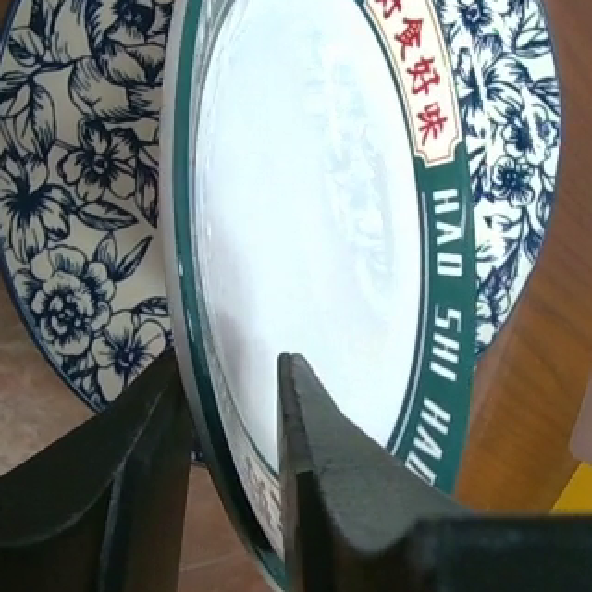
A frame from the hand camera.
How far laterally do the gripper fingers have to travel to be aligned with the blue floral plate located at (71, 141) (centimetres)? Tell me briefly. 5.0 centimeters to the left, roughly.
How far must you still advance to be level with the blue floral plate located at (71, 141) (centimetres)? Tell me briefly. Around 8.3 centimeters to go.
